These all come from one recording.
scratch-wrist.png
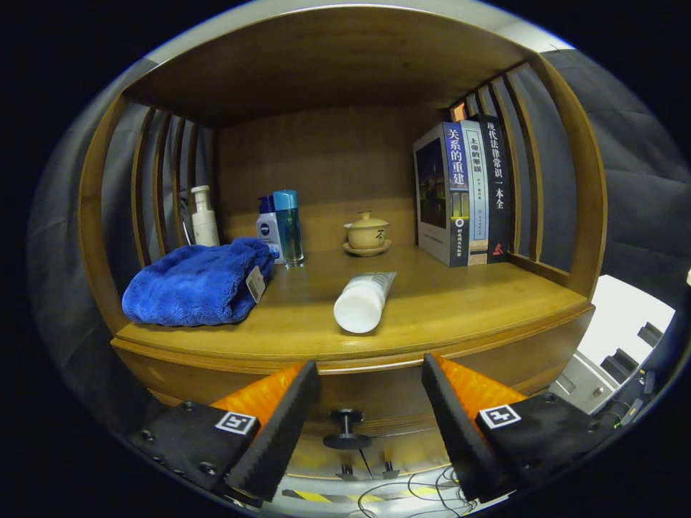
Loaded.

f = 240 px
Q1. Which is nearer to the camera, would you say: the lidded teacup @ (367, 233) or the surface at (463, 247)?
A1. The surface at (463, 247)

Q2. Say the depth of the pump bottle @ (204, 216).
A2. ~372mm

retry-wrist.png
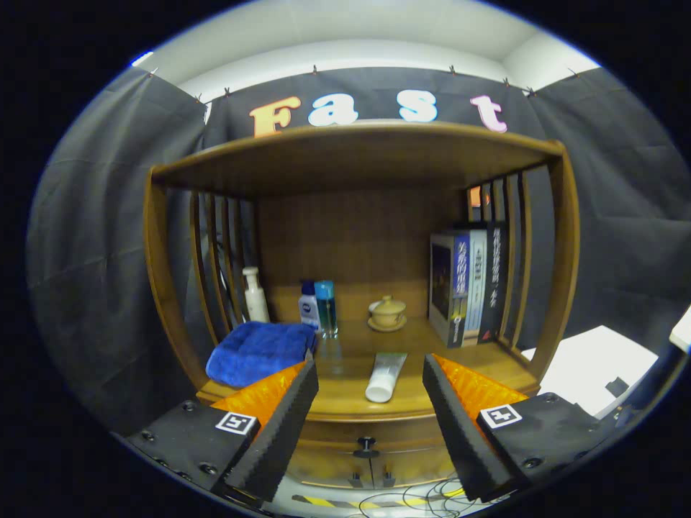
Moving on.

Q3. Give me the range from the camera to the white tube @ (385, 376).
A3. ~299mm

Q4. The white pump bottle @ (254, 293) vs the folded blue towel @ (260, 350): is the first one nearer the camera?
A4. Nope

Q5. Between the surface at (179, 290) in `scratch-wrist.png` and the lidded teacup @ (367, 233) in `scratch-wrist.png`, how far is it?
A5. ~306mm

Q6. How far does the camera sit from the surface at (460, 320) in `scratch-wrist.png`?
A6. ~179mm

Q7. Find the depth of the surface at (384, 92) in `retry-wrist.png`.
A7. ~846mm

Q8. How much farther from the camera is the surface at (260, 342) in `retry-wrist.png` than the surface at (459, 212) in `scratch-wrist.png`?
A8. 93mm

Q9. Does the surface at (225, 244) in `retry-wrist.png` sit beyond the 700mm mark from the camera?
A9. Nope

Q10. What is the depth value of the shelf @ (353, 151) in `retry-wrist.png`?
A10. ~287mm

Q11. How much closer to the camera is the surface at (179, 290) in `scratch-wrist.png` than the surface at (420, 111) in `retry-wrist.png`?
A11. 653mm

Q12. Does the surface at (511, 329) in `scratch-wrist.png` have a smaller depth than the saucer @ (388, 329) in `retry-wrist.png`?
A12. Yep

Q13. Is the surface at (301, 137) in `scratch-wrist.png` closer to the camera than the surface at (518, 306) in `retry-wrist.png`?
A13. Nope

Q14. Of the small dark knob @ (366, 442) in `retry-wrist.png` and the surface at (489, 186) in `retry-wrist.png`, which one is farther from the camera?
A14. The surface at (489, 186) in `retry-wrist.png`

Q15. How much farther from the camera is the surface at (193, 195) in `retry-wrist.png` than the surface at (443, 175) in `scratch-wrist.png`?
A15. 54mm

